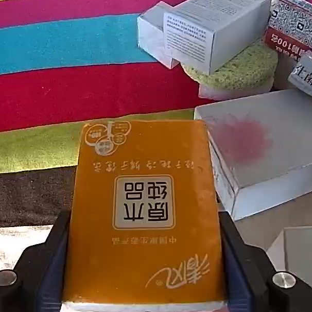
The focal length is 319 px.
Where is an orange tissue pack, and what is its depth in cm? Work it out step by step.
Location: (145, 216)
Endpoints: (71, 217), (217, 217)
Apparent span = 217 - 71 = 146 px
Real span: about 5.0 cm
Distance = focal length * real span / apparent span = 319 * 5.0 / 146 = 10.9 cm
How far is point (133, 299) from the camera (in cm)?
8.7
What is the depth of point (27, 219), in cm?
18.3
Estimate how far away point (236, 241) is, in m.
0.095
